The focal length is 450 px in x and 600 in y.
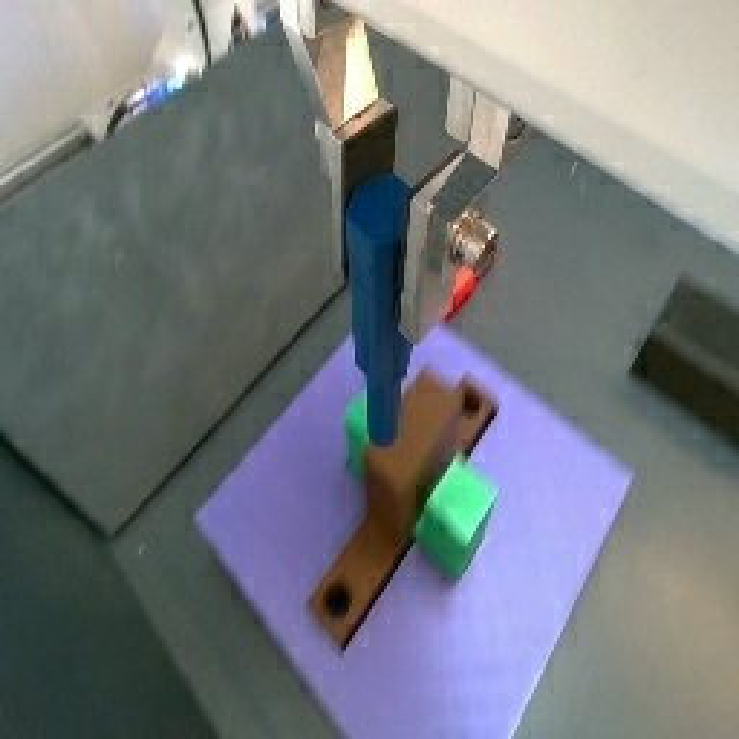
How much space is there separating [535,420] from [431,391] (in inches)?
4.85

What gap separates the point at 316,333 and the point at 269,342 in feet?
0.167

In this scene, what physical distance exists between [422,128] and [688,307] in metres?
0.323

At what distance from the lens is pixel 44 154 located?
0.686 meters

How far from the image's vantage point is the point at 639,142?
0.059 meters

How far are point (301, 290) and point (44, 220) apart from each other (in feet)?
0.737

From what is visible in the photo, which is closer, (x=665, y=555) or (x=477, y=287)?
(x=665, y=555)

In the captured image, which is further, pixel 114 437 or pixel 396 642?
pixel 114 437

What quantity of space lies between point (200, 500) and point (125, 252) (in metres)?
0.174

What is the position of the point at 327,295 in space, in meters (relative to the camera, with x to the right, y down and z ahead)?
(-0.036, -0.062, 0.491)

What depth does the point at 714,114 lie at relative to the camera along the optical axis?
0.175 feet

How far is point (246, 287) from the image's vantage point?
17.43 inches

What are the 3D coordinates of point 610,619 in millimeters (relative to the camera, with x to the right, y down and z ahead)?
(187, 138, 335)

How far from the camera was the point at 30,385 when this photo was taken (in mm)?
352

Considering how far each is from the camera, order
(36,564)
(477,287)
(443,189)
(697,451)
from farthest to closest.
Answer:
(477,287)
(697,451)
(36,564)
(443,189)

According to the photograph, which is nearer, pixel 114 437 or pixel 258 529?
pixel 258 529

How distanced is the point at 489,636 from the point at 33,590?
0.283m

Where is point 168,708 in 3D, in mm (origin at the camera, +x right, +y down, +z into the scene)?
(-127, 167, 297)

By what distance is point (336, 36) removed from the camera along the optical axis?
116mm

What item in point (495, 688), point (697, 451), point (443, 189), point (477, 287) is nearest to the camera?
point (443, 189)

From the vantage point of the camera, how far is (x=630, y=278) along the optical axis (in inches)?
19.22

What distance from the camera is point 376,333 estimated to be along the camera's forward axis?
0.150m

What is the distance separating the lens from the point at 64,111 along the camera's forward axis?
2.565ft
